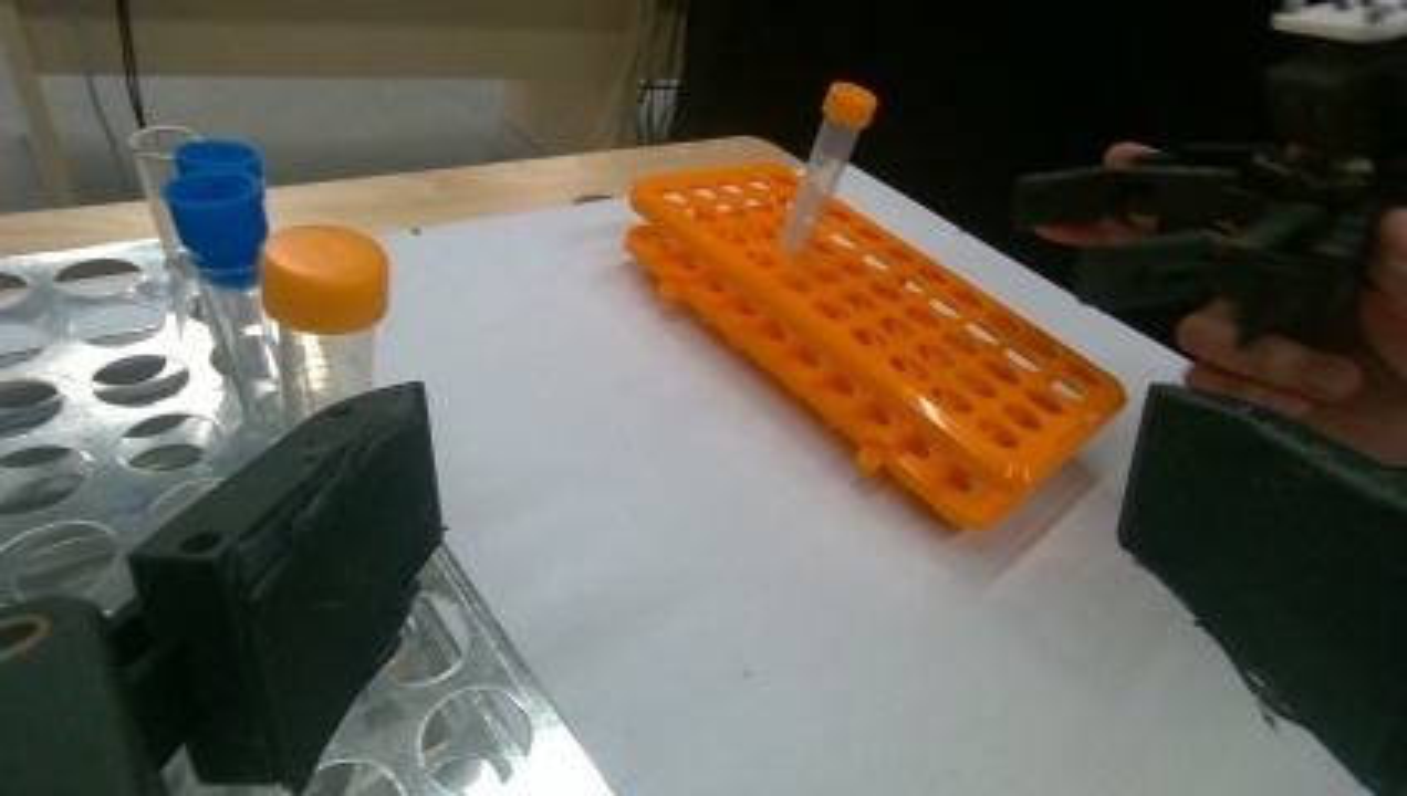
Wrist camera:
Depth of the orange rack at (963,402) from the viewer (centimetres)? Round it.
30 cm

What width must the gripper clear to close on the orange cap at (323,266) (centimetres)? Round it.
2 cm

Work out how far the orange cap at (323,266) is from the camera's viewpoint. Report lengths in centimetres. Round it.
12 cm

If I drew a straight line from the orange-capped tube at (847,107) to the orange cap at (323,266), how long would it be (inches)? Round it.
10 in

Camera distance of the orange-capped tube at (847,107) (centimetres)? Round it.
30 cm

